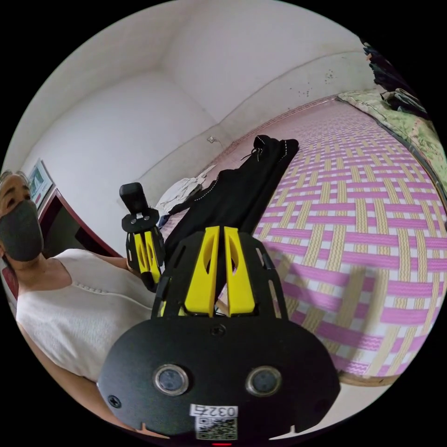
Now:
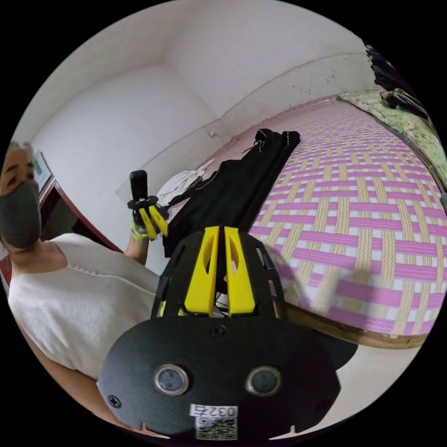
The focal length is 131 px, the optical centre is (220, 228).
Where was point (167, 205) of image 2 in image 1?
[167, 214]
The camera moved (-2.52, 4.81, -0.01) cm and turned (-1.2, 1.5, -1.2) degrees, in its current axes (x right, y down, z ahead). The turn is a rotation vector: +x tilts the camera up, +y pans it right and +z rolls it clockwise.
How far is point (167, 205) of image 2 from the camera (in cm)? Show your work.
In image 1: (167, 214)
Lens distortion: small
Corrected for the turn = (167, 214) rotated by (1.2, -1.5, 1.2) degrees = (163, 210)
Shift in y = 210 - 205 = 5 px, too small to triangulate
Depth by eye: about 109.3 cm
